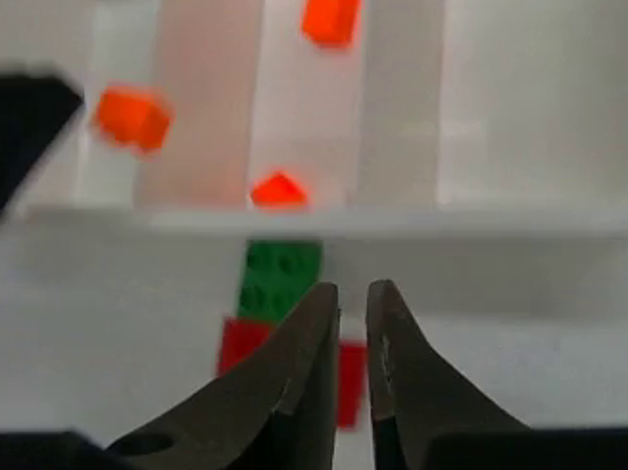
**Question:** If this photo were flipped top-to-bottom, would the green brick at [281, 269] be to the right or left of the small orange lego at [131, 116]?
**Answer:** Right

**Question:** From the camera's view, does putting your hand on the right side of the small orange lego at [131, 116] and pushing move the small orange lego at [131, 116] toward the green brick at [281, 269]?
**Answer:** No

**Question:** Rotate this image 180 degrees: would the green brick at [281, 269] then appear higher than the small orange lego at [131, 116]?
**Answer:** Yes

